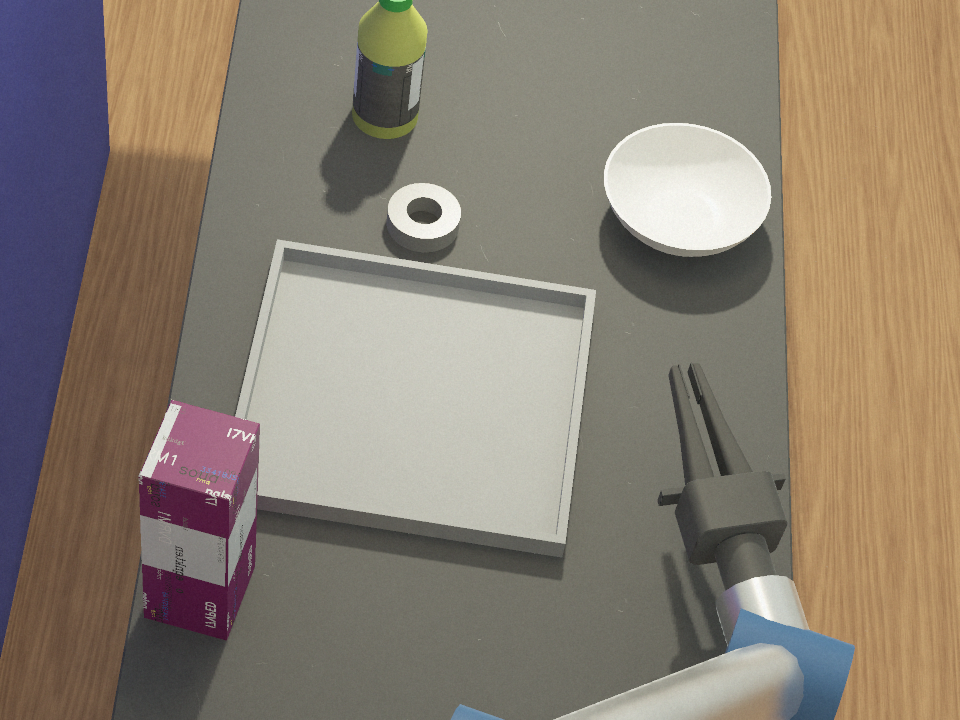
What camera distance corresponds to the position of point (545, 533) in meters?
1.857

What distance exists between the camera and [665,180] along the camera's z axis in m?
2.123

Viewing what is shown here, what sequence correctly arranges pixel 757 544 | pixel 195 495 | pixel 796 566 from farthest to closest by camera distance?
pixel 796 566
pixel 757 544
pixel 195 495

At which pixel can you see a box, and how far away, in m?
(199, 518), 1.665 m

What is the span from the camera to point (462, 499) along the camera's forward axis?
189.1cm

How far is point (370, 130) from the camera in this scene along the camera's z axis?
2124mm

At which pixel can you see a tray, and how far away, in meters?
[418,397], 1.949 meters

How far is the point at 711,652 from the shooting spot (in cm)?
182.9

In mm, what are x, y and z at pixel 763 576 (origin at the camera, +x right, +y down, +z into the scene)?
(213, 163, 1728)

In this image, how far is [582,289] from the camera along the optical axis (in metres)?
2.015

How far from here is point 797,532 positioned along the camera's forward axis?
9.330ft

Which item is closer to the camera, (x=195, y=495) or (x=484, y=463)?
(x=195, y=495)

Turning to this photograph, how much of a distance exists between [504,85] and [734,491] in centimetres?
57.8

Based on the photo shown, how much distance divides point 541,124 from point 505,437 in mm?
367

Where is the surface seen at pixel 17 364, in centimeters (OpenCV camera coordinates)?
(-50.9, 0.5, 252.9)

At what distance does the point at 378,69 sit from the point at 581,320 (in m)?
0.291

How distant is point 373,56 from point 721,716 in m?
0.759

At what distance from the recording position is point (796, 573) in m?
2.807

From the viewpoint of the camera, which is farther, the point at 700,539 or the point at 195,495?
the point at 700,539
